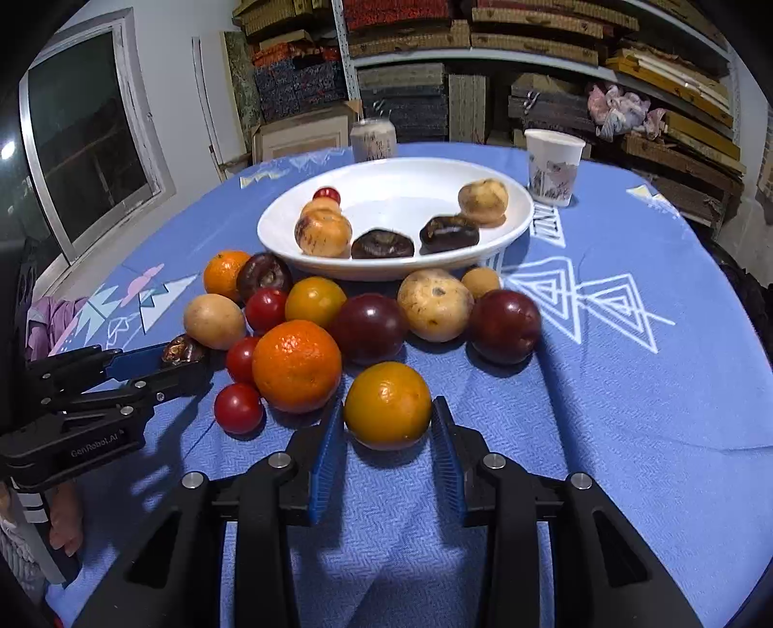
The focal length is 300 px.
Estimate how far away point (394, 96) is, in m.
1.033
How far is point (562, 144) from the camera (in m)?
0.228
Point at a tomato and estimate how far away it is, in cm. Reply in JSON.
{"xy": [237, 404], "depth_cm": 13.4}
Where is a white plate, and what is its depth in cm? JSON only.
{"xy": [398, 192], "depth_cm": 32.2}
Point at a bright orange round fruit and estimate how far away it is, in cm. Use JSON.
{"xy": [296, 358], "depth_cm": 12.8}
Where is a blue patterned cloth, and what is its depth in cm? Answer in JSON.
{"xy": [616, 266], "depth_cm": 20.0}
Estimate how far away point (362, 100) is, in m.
1.082
